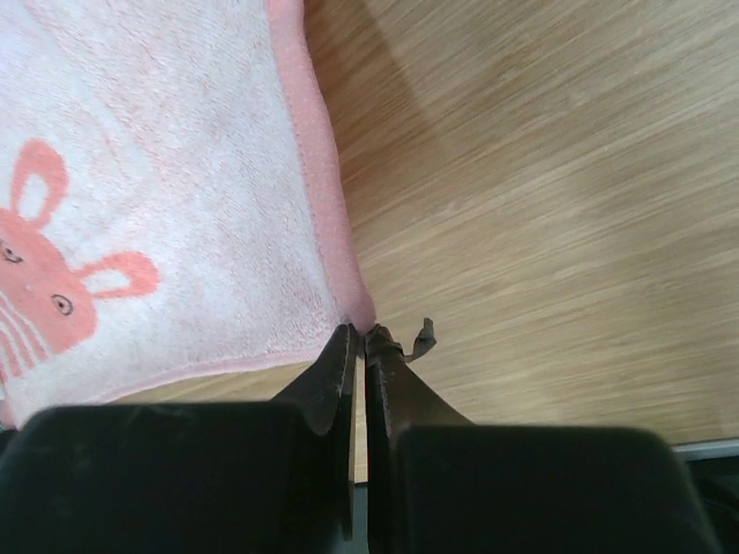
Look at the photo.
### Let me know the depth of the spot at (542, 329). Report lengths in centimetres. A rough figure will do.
23 cm

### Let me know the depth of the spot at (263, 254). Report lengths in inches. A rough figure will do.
10 in

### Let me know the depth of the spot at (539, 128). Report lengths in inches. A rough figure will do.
7 in

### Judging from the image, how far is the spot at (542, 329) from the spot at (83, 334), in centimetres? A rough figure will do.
33 cm

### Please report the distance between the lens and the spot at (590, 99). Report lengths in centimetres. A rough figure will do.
16 cm

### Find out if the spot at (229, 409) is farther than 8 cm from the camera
no

